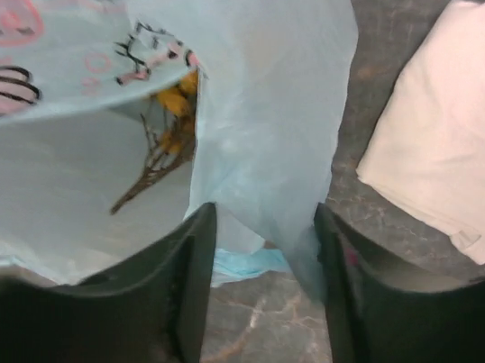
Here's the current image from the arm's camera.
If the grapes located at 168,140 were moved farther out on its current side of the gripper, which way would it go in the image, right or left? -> left
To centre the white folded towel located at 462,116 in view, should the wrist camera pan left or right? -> right
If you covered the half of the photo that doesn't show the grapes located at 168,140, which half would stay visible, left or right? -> left
